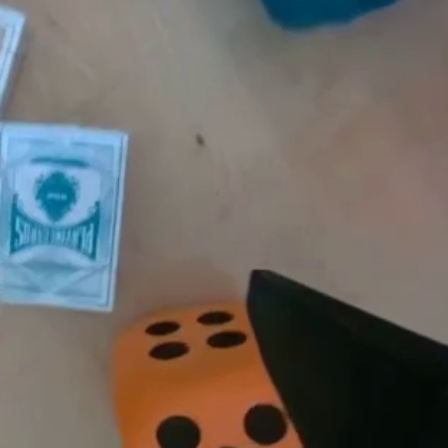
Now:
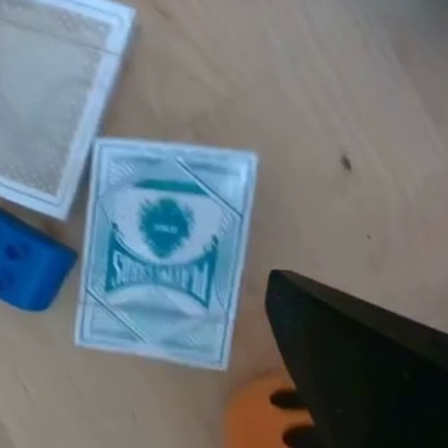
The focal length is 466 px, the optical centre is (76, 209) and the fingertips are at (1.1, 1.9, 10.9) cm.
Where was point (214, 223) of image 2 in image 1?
[96, 190]
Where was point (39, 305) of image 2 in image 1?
out of view
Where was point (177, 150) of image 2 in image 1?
[64, 131]
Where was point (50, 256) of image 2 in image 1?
out of view
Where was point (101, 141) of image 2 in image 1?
[1, 124]
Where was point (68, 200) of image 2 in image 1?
out of view
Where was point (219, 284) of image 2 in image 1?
[102, 241]
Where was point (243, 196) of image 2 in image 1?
[118, 167]
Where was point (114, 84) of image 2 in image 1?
[10, 77]
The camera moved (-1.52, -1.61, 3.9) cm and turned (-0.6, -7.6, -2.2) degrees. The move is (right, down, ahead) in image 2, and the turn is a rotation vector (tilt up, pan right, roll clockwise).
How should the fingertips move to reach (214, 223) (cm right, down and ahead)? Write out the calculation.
Same point in image 1: (96, 190)
Lens distortion: small
Corrected for the turn = (96, 190) rotated by (0.6, 7.6, 2.2) degrees = (159, 187)
Shift in x = 159 - 214 = -55 px
Pixels from centre = 159 - 76 = 83 px
Depth = (focal length * move right - pixels from centre * move ahead) / shift = (466 * (-1.52) - 83 * 3.9) / (-55) = (-708.32 - 323.7) / (-55) = -1032.02 / (-55) = 18.8 cm
Right of the camera = (x - centre x) * depth / focal length = (214 - 76) * 18.8 / 466 = 5.6 cm
Down from the camera = (y - centre y) * depth / focal length = (223 - 209) * 18.8 / 466 = 0.6 cm
Offset = (right, down, depth) - fingertips = (5.6, 0.6, 18.8) - (1.1, 1.9, 10.9) = (4.5, -1.3, 7.9) cm
Between the fingers? no
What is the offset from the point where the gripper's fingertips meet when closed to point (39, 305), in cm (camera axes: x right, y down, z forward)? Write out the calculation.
Same point in image 1: out of view, so can't triangulate
Depth by eye ~ 21.2 cm
Right of the camera = (x - centre x) * depth / focal length = (39 - 76) * 21.2 / 466 = -1.7 cm
Down from the camera = (y - centre y) * depth / focal length = (305 - 209) * 21.2 / 466 = 4.4 cm
Offset = (right, down, depth) - fingertips = (-1.7, 4.4, 21.2) - (1.1, 1.9, 10.9) = (-2.8, 2.5, 10.3) cm
Between the fingers? no
